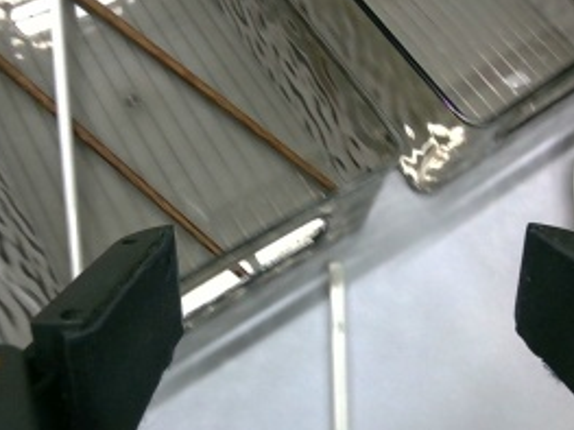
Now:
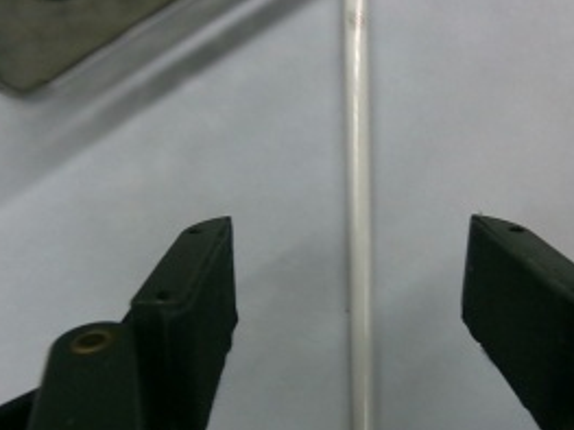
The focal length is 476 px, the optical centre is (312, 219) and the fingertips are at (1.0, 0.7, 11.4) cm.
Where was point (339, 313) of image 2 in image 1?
out of view
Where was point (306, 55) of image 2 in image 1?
[305, 345]
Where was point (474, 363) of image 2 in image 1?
out of view
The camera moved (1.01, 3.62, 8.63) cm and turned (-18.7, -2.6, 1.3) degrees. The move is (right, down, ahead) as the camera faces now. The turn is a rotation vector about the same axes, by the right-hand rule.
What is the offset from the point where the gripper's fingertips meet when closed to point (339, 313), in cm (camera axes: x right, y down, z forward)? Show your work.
In image 1: out of view, so can't triangulate
Estimated depth ~ 14.8 cm
Right of the camera = (x - centre x) * depth / focal length = (339 - 312) * 14.8 / 476 = 0.8 cm
Down from the camera = (y - centre y) * depth / focal length = (313 - 219) * 14.8 / 476 = 2.9 cm
Offset = (right, down, depth) - fingertips = (0.8, 2.9, 14.8) - (1.0, 0.7, 11.4) = (-0.2, 2.2, 3.4) cm
Between the fingers? no
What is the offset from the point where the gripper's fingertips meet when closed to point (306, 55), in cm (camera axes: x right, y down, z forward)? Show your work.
In image 1: (305, 345)
Lens distortion: small
Without the rotation = (305, 345) rotated by (18.7, 2.6, -1.3) degrees = (328, 187)
Parallax in y = 187 - 55 = 132 px
Pixels from centre = 187 - 219 = -32 px
Depth = (focal length * move down - pixels from centre * move ahead) / parallax = (476 * 3.62 - (-32) * 8.63) / 132 = (1723.12 - (-276.16)) / 132 = 1999.28 / 132 = 15.1 cm
Right of the camera = (x - centre x) * depth / focal length = (306 - 312) * 15.1 / 476 = -0.2 cm
Down from the camera = (y - centre y) * depth / focal length = (55 - 219) * 15.1 / 476 = -5.2 cm
Offset = (right, down, depth) - fingertips = (-0.2, -5.2, 15.1) - (1.0, 0.7, 11.4) = (-1.2, -5.9, 3.7) cm
Between the fingers? no
